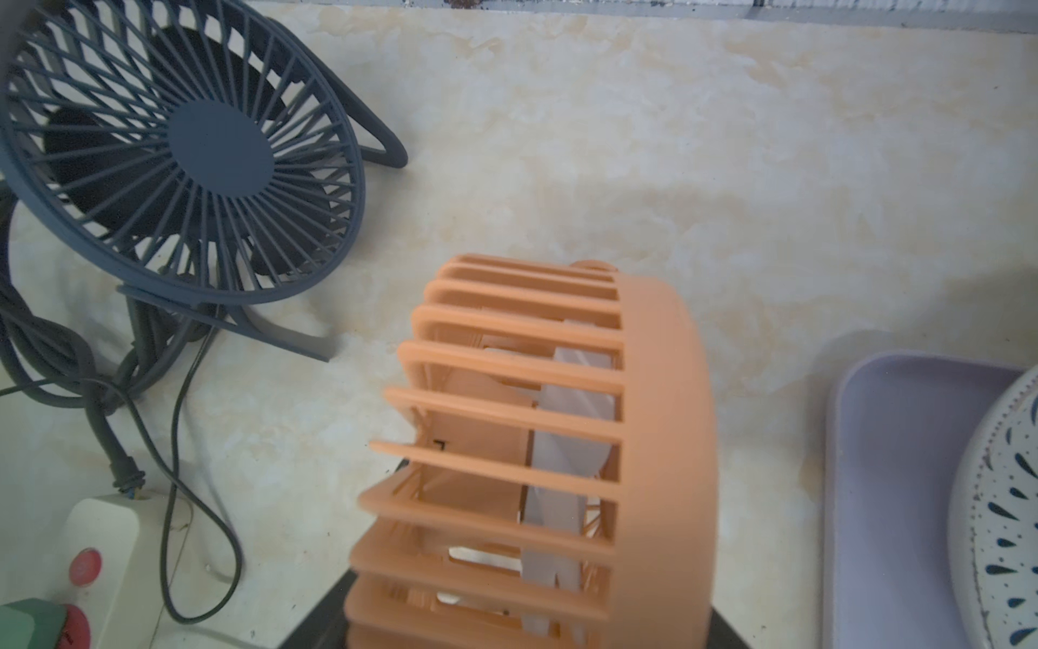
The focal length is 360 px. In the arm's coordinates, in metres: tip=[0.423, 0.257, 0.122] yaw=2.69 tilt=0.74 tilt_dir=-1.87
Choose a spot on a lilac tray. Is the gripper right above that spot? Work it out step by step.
Lilac tray: at (910, 402)
Going straight down, the gripper lands at: (541, 502)
Gap right in the image ≈ 0.184 m
Gap up in the image ≈ 0.049 m
Image right, in the arm's axes = (cos(yaw), sin(yaw)) = (cos(2.69), sin(2.69)) = (-0.900, 0.436)
Image up, in the arm's axes = (-sin(yaw), cos(yaw)) = (-0.436, -0.900)
Move = gap right × image right + gap up × image up = 0.184 × (-0.900, 0.436) + 0.049 × (-0.436, -0.900) = (-0.187, 0.036) m
New position = tip + move = (0.423, 0.257) + (-0.187, 0.036) = (0.236, 0.293) m
Distance to move = √((-0.187)² + 0.036²) = 0.190 m
Lined up (within 0.02 m)? 0.190 ≥ 0.02, so no
